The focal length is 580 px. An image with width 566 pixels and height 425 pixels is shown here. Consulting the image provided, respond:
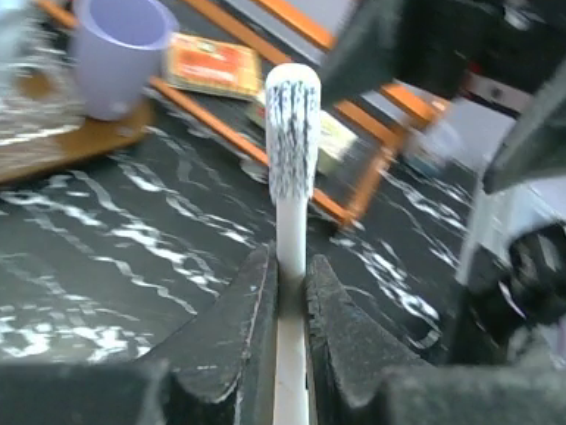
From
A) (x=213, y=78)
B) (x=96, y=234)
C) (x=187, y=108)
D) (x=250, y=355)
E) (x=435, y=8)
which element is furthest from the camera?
(x=213, y=78)

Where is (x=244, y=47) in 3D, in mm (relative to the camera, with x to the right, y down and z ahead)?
(-47, -202, 704)

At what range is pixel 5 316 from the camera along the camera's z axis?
1.420 feet

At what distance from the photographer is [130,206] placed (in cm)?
53.4

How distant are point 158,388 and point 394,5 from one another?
263 mm

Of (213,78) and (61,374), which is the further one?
(213,78)

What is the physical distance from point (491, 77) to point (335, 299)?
219mm

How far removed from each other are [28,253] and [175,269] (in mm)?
121

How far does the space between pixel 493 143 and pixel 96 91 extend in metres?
0.578

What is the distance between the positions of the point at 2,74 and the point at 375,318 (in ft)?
1.317

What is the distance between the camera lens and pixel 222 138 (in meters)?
0.635

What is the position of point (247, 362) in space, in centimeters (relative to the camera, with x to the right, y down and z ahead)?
(-0.5, 2.1, 8.0)

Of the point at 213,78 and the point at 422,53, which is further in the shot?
the point at 213,78

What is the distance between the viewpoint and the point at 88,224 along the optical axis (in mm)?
506

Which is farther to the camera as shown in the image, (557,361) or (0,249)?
(557,361)

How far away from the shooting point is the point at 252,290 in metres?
0.113

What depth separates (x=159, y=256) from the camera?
518 mm

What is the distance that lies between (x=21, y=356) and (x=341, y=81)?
0.316 metres

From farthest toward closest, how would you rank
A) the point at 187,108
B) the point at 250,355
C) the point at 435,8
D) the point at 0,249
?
1. the point at 187,108
2. the point at 0,249
3. the point at 435,8
4. the point at 250,355

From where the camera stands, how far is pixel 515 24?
0.890ft

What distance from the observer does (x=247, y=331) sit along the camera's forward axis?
3.63 inches

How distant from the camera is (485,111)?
31.94 inches

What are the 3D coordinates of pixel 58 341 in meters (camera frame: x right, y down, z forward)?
(-0.169, 0.097, 0.440)
